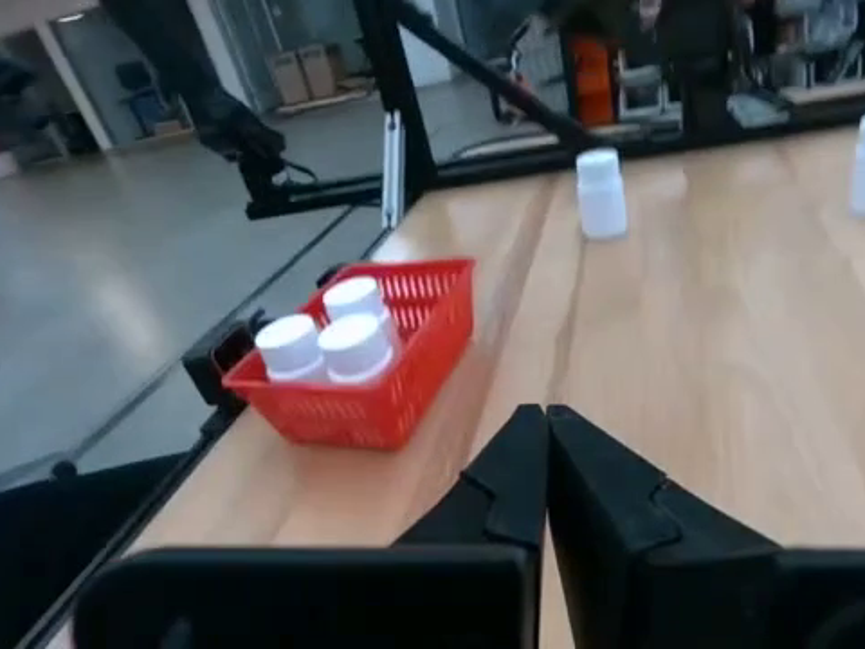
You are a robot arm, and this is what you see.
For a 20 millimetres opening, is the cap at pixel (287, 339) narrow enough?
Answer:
No
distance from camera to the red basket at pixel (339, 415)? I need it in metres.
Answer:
Approx. 0.337 metres
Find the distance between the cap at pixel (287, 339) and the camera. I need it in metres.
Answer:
Approx. 0.341 metres
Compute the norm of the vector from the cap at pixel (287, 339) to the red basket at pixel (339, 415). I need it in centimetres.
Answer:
Approx. 5.4 centimetres
